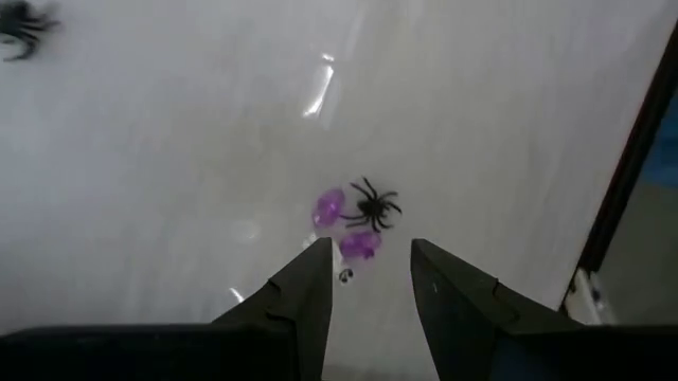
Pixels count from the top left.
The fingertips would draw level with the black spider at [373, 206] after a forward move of 0.086 m.
